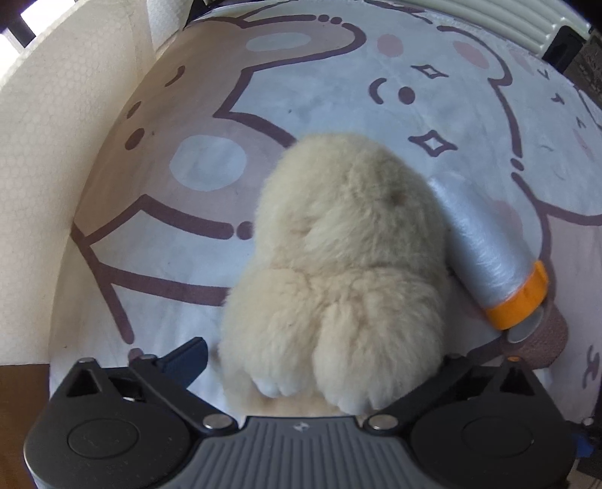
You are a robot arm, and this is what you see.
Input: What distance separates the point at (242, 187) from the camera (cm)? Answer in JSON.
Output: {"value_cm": 17.6}
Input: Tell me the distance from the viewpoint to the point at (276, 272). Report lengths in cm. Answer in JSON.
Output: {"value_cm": 9.9}
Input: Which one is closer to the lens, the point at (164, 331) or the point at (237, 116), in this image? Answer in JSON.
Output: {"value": "point at (164, 331)"}
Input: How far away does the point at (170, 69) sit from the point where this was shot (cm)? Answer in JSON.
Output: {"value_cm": 22.3}
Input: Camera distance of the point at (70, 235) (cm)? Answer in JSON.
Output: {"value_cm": 19.4}
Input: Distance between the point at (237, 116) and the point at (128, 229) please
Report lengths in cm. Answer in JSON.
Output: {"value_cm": 12.1}
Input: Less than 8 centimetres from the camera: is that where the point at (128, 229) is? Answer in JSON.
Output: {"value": false}
